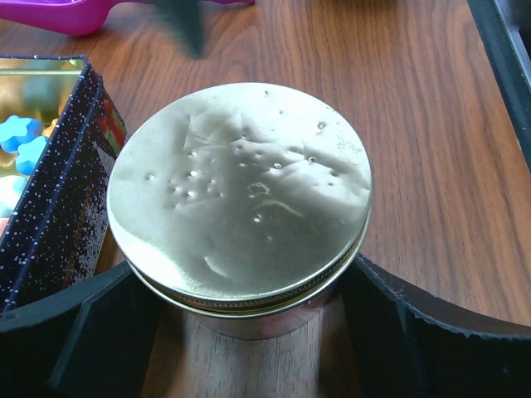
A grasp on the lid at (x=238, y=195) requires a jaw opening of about 3.1 inches.
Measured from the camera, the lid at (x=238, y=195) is 3.7 inches away.
